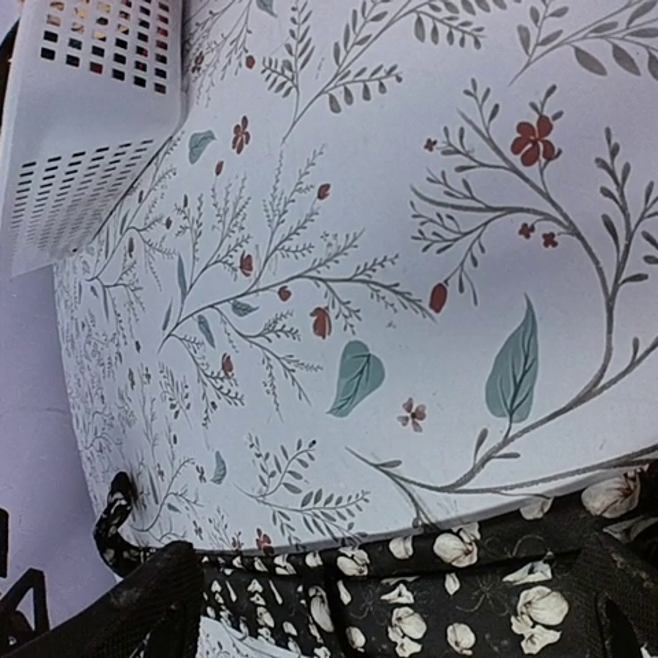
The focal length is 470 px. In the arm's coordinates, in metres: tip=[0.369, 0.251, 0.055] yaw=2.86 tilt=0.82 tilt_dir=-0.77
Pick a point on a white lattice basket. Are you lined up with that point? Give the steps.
White lattice basket: at (93, 106)
Where the gripper would land, going straight down: (494, 496)
Error right in the picture ≈ -0.167 m
Error up in the picture ≈ 0.154 m
Picture right, in the arm's axes = (cos(yaw), sin(yaw)) = (cos(2.86), sin(2.86)) = (-0.961, 0.278)
Picture up, in the arm's axes = (-sin(yaw), cos(yaw)) = (-0.278, -0.961)
Move = error right × picture right + error up × picture up = -0.167 × (-0.961, 0.278) + 0.154 × (-0.278, -0.961) = (0.118, -0.194) m
Target = tip + move = (0.369, 0.251) + (0.118, -0.194) = (0.487, 0.057) m
Length of the move = √(0.118² + (-0.194)²) = 0.227 m
Lined up (within 0.02 m)? 0.227 ≥ 0.02, so no
